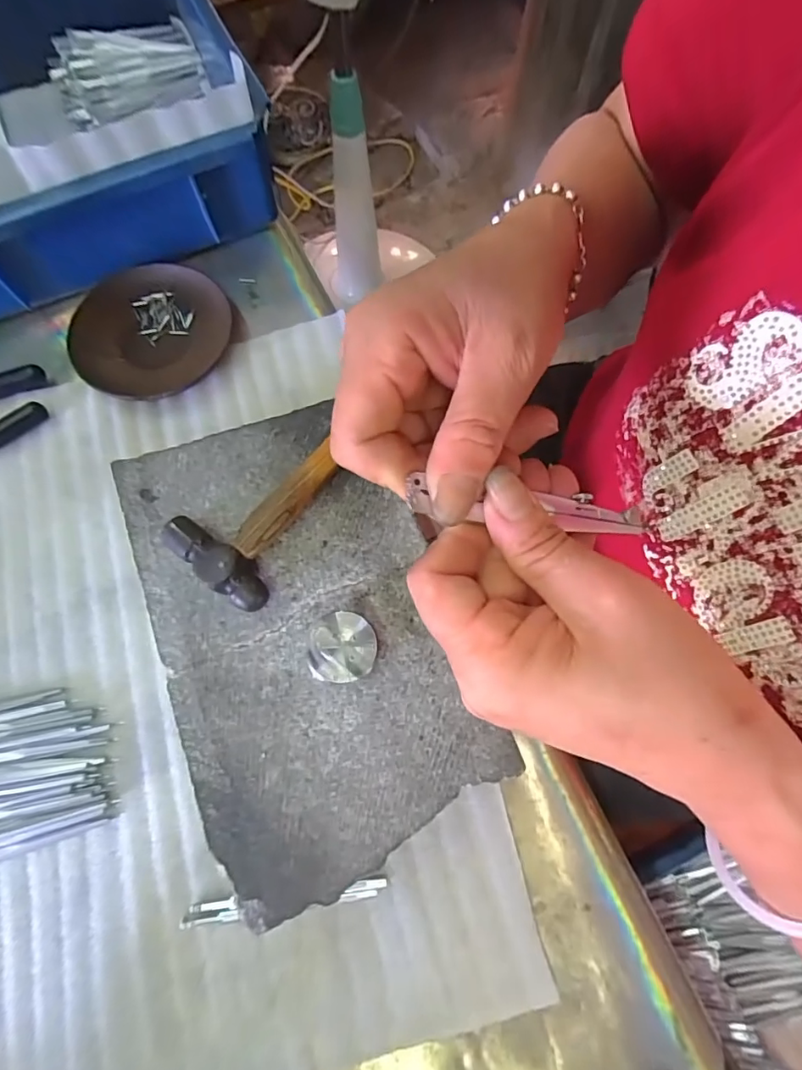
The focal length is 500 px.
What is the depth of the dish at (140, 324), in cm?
36.7
